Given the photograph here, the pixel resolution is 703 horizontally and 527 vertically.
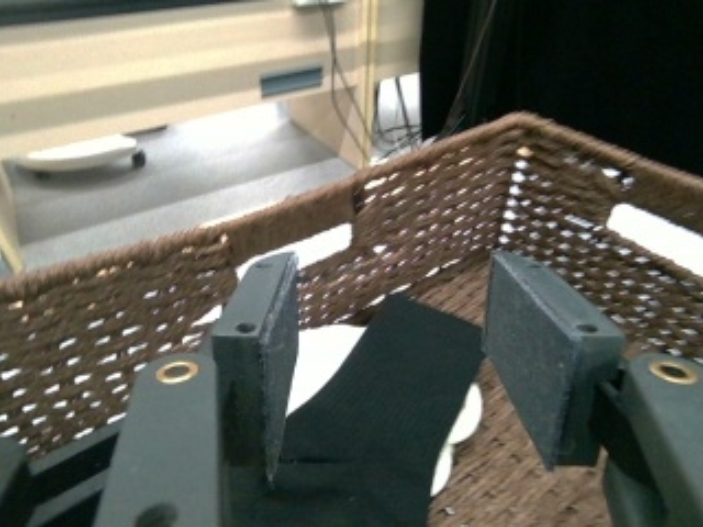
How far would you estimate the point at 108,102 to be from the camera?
4.070 ft

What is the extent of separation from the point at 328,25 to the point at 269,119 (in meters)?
0.786

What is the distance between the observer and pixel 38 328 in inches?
8.34

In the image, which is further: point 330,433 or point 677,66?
point 677,66

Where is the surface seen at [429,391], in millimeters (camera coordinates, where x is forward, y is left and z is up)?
(259, -42, -70)

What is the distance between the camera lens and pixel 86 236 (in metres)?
1.452

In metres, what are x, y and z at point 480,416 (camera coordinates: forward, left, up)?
(0.258, -0.069, -0.083)

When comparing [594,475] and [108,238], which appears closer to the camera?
[594,475]

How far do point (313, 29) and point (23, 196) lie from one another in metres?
1.147

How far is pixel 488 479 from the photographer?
0.250 meters

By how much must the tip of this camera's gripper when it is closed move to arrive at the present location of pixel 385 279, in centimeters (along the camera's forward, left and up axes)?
(22.0, -1.6, -0.4)

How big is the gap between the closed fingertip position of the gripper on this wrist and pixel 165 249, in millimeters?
154

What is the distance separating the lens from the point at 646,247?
30.0 centimetres

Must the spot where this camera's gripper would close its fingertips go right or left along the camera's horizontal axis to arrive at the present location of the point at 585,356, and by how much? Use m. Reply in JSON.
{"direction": "right", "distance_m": 0.027}

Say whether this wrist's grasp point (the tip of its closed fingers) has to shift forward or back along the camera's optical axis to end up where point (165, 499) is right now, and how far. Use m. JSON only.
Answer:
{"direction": "back", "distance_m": 0.066}

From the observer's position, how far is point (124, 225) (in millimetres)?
1503

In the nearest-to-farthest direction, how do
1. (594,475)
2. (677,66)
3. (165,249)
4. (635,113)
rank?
(165,249), (594,475), (677,66), (635,113)

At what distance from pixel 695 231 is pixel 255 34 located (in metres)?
1.318

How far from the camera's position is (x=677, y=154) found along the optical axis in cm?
113.5

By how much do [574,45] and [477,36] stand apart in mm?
260

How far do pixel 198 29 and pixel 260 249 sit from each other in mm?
1218

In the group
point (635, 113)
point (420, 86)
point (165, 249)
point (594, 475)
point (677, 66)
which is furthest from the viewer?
point (420, 86)

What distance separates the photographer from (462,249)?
1.216 feet

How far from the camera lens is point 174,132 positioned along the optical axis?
2.028 meters

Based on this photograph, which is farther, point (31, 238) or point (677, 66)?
point (31, 238)

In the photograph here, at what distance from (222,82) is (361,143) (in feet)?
1.844

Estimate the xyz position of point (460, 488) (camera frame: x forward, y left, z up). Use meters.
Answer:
(0.246, -0.056, -0.116)
